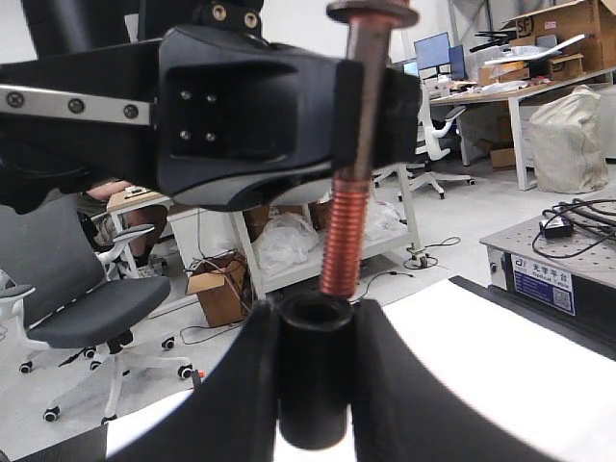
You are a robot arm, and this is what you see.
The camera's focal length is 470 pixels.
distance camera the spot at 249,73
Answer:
0.12 m
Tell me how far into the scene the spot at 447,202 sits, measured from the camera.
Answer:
3.53 m
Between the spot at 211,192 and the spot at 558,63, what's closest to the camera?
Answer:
The spot at 211,192
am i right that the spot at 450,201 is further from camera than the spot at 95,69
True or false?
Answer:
True
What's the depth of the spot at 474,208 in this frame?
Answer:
3.27 m
